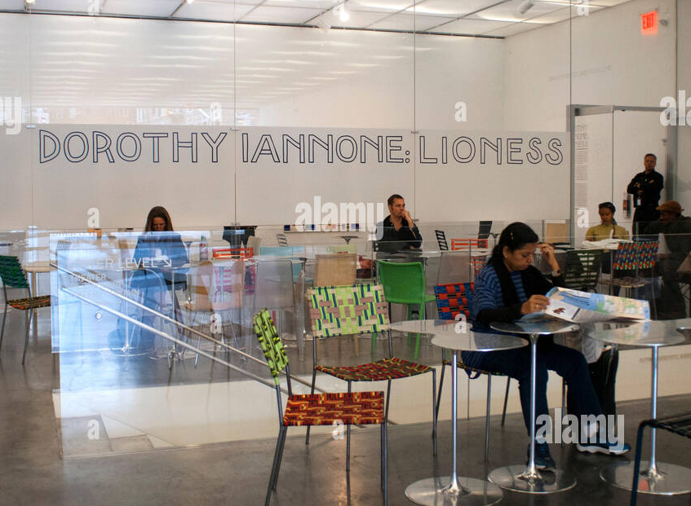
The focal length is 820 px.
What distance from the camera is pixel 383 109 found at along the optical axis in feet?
36.4

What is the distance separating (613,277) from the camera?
24.3 ft

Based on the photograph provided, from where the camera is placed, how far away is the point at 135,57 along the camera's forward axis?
10.2 m

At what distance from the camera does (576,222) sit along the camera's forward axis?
1179 centimetres

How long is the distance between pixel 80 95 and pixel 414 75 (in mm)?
4405

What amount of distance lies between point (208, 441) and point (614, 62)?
9.44 m

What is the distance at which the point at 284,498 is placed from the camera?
149 inches

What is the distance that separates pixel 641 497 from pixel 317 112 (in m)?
7.80

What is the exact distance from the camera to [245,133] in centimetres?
1046

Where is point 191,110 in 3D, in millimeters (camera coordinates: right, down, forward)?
(-1936, -1792, 10282)

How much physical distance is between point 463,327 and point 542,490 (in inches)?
33.0

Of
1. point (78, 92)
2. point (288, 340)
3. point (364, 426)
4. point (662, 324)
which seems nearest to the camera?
point (662, 324)

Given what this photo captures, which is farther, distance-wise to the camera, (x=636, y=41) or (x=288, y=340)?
(x=636, y=41)

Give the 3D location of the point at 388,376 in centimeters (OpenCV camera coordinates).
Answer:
(21, 61, 403)

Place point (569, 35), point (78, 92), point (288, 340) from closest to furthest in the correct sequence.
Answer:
point (288, 340) < point (78, 92) < point (569, 35)

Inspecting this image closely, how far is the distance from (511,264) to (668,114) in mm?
8766

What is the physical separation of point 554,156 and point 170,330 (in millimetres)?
8094

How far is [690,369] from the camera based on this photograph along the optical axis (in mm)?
6400

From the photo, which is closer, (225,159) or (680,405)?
(680,405)

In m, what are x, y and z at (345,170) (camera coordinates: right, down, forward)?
(0.00, -1.10, 10.92)

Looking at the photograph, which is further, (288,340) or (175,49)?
(175,49)

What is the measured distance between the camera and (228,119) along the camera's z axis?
1041cm

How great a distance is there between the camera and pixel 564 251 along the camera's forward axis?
717 centimetres
